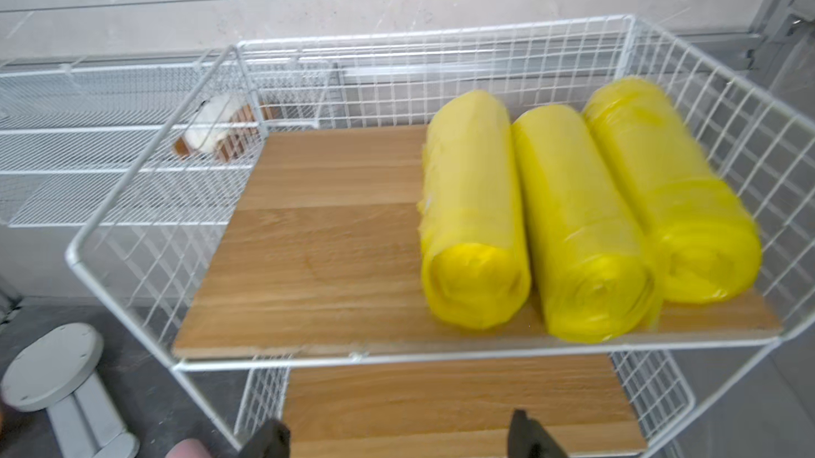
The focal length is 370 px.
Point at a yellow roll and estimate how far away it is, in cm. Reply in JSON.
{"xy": [700, 229], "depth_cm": 15.5}
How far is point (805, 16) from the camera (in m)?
0.325
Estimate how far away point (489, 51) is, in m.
0.375
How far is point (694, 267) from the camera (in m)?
0.164
